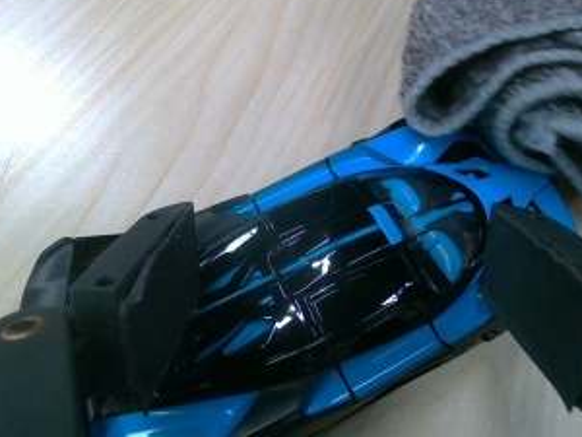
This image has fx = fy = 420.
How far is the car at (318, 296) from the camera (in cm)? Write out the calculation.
Actual size ≈ 5.6 cm
Edge pixels: (269, 186), (366, 401)
Apparent size = sqrt((366 - 269)^2 + (401 - 186)^2) = 236 px
Distance from the camera = focal length * actual size / apparent size = 420 * 5.6 / 236 = 10.0 cm
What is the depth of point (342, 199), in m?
0.117
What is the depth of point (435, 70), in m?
0.115
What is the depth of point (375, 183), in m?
0.120
